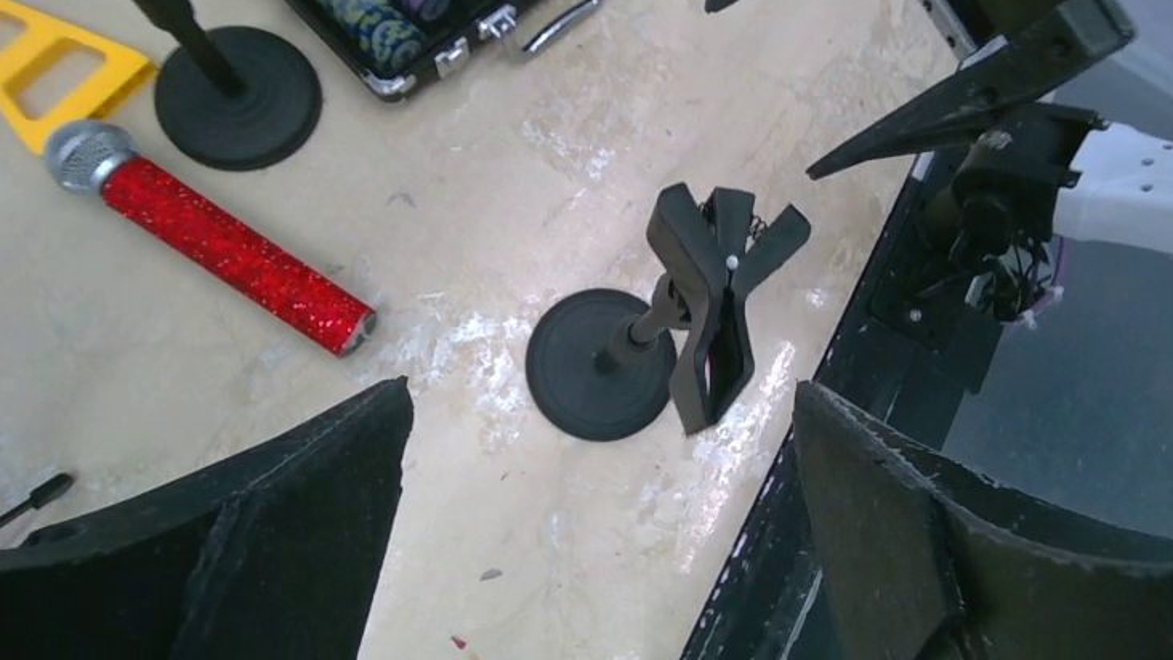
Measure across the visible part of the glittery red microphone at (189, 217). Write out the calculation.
Real size ≈ 23.1 cm
Edges: (52, 133), (371, 330)
Size in the image = √((371 - 52)² + (330 - 133)²) = 375 px
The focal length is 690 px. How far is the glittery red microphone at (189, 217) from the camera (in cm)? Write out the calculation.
Depth = focal length × real size / size in the image = 690 × 23.1 / 375 = 42.5 cm
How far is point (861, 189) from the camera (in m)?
0.577
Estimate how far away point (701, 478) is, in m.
0.500
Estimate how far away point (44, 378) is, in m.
0.438
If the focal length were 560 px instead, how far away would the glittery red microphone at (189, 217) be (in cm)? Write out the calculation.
Depth = focal length × real size / size in the image = 560 × 23.1 / 375 = 34.5 cm
